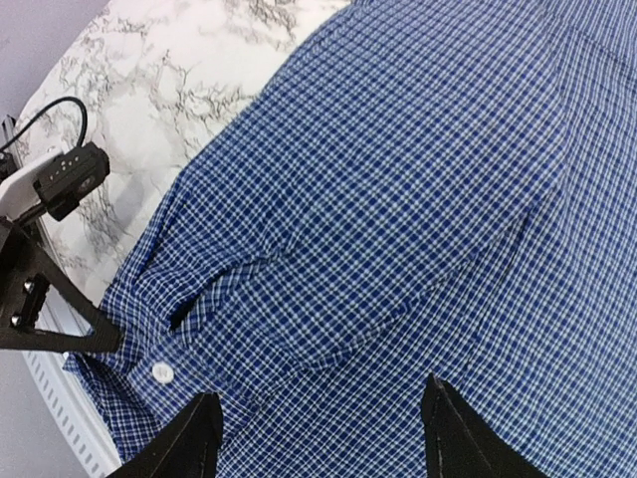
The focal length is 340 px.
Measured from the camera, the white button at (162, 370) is 8 inches away.
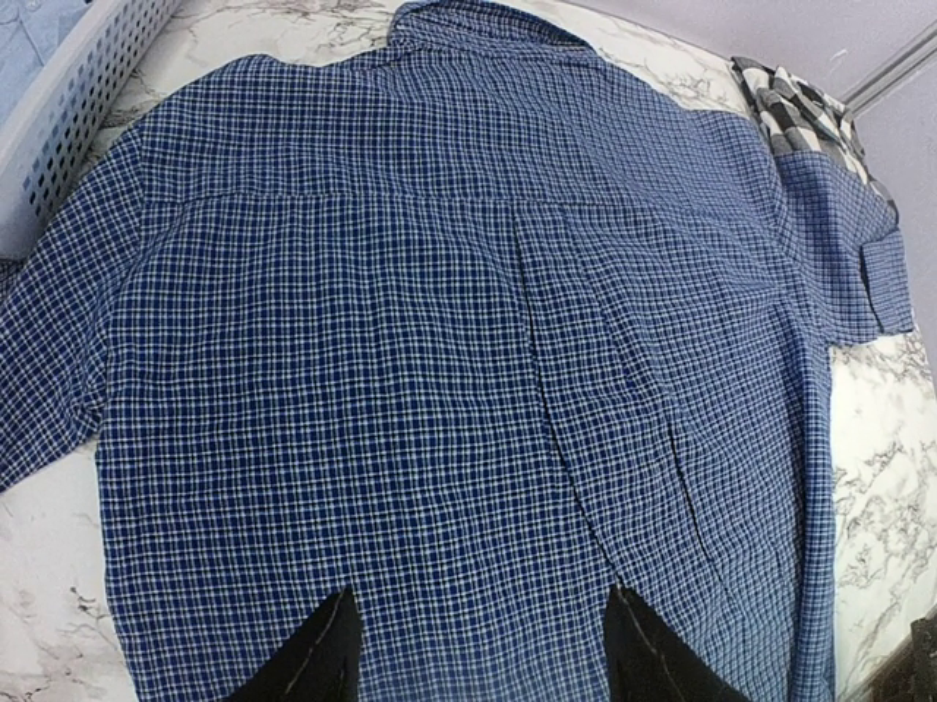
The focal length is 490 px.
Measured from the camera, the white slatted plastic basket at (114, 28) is 7 inches away.
